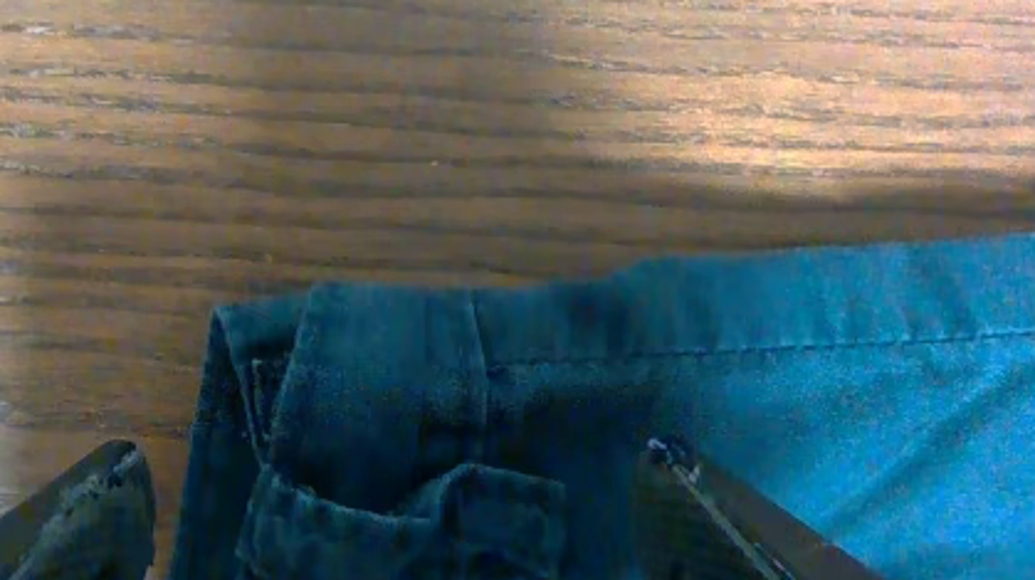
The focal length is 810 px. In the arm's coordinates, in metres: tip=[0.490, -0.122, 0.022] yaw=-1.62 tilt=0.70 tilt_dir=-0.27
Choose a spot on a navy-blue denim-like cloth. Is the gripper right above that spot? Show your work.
Navy-blue denim-like cloth: pixel (930, 383)
Where the gripper would land: (378, 474)
Offset right in the image ≈ 0.088 m
Offset up in the image ≈ 0.011 m
Image right, in the arm's axes = (cos(yaw), sin(yaw)) = (cos(-1.62), sin(-1.62)) = (-0.049, -0.999)
Image up, in the arm's axes = (-sin(yaw), cos(yaw)) = (0.999, -0.049)
Move = offset right * image right + offset up * image up = 0.088 * (-0.049, -0.999) + 0.011 * (0.999, -0.049) = (0.007, -0.088) m
New position = tip + move = (0.490, -0.122) + (0.007, -0.088) = (0.497, -0.210) m
Distance to move = sqrt(0.007^2 + (-0.088)^2) = 0.088 m
Lined up (within 0.02 m)? 0.088 >= 0.02, so no
